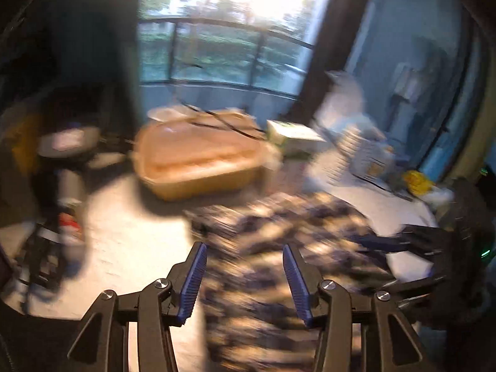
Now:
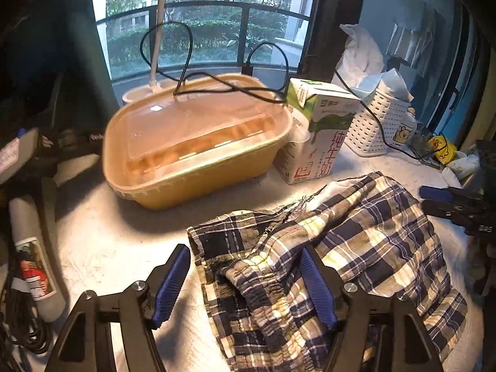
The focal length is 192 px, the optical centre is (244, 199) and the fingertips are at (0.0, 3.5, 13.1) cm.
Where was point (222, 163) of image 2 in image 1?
[216, 176]
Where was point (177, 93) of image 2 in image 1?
[193, 122]
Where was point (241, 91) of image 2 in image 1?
[234, 130]
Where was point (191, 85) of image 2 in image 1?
[203, 118]
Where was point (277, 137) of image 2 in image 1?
[256, 164]
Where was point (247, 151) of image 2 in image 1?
[234, 170]
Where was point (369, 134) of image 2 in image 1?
[340, 167]
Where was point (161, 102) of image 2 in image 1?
[181, 127]
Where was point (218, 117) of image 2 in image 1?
[218, 146]
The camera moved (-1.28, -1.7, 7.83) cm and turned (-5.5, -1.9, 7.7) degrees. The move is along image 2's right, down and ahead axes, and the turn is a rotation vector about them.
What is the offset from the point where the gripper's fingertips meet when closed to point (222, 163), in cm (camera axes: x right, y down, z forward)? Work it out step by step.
In image 1: (216, 176)
Lens distortion: small
With the camera's turn undone = (216, 176) rotated by (5.5, 1.9, -7.7) degrees = (218, 161)
Disparity in x = 218 - 222 = -4 px, too small to triangulate
Depth by eye ≈ 13.7 cm
Right of the camera = (x - centre x) · depth / focal length = (222 - 244) · 13.7 / 192 = -1.6 cm
Down from the camera = (y - centre y) · depth / focal length = (163 - 199) · 13.7 / 192 = -2.6 cm
Offset = (right, down, depth) - fingertips = (-1.6, -2.6, 13.7) - (0.0, 3.5, 13.1) = (-1.6, -6.1, 0.6) cm
Between the fingers? no
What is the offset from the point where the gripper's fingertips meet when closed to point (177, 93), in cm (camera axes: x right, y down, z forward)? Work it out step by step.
In image 1: (193, 122)
Lens distortion: too large to triangulate
Depth by eye ≈ 15.7 cm
Right of the camera ≈ -6.5 cm
Down from the camera ≈ -10.2 cm
Offset = (right, down, depth) - fingertips = (-6.5, -10.2, 15.7) - (0.0, 3.5, 13.1) = (-6.5, -13.7, 2.6) cm
Between the fingers? no
